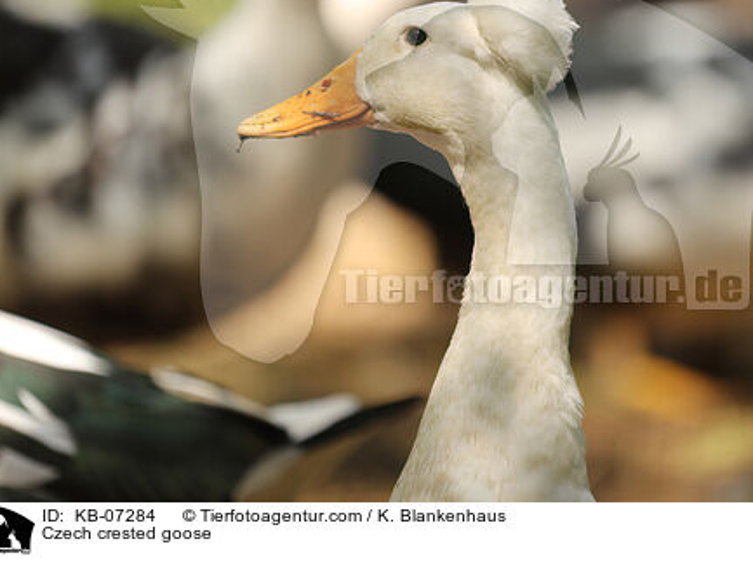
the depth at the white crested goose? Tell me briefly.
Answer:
The white crested goose sits about 0.904 m away.
